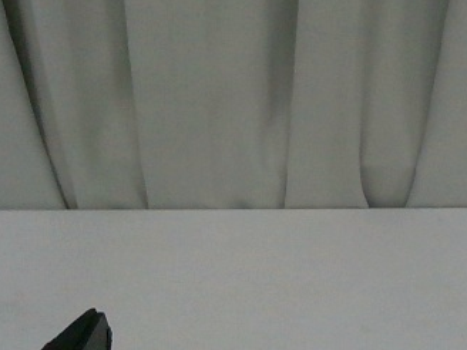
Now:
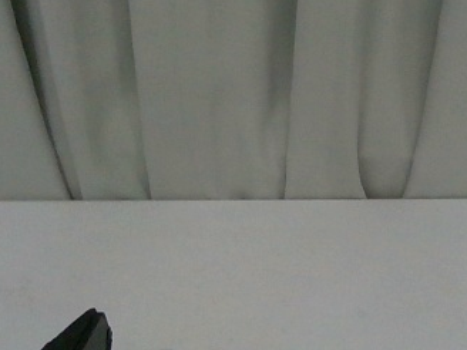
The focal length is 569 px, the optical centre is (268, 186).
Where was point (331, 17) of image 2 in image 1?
[332, 23]
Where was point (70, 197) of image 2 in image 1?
[65, 206]
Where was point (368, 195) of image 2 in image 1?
[370, 204]
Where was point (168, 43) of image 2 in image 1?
[165, 50]
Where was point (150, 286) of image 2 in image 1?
[146, 300]
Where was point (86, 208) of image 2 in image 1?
[81, 217]
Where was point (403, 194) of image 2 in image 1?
[406, 203]
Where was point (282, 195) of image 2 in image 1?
[282, 204]
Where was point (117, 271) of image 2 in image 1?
[113, 283]
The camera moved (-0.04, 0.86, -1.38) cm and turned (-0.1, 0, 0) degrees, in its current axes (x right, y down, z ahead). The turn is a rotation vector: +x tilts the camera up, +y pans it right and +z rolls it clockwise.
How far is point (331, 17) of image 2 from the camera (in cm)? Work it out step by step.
Match in image 1: (332, 23)
Lens distortion: small
Without the rotation = (332, 23) rotated by (0.1, 0, 0) degrees = (332, 22)
Disparity in y = 22 − 17 = 5 px, too small to triangulate
Estimated depth ≈ 47.1 cm
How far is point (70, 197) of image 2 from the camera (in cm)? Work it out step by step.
Match in image 1: (65, 206)
Lens distortion: small
Without the rotation = (65, 206) rotated by (0.1, 0, 0) degrees = (65, 205)
Disparity in y = 205 − 197 = 8 px, too small to triangulate
Estimated depth ≈ 61.9 cm
